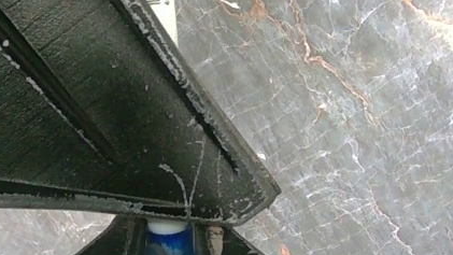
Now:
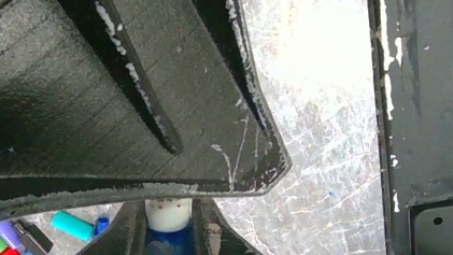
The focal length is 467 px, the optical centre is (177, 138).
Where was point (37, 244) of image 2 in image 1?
hidden
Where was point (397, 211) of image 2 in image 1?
out of view
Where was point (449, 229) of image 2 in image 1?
out of view
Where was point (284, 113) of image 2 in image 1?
[404, 76]
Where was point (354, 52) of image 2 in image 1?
out of view
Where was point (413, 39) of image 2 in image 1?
out of view
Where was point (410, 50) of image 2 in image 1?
out of view
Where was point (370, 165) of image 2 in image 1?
out of view
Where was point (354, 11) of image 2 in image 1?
out of view
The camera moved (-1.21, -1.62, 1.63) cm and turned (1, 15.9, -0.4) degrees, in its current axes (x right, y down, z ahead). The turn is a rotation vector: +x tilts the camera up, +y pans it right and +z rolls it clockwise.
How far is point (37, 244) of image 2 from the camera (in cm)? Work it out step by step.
Match in image 1: hidden, so can't triangulate
Depth ~ 35.1 cm
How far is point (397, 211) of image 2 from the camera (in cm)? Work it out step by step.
Match in image 1: out of view, so can't triangulate
Depth ~ 32.0 cm
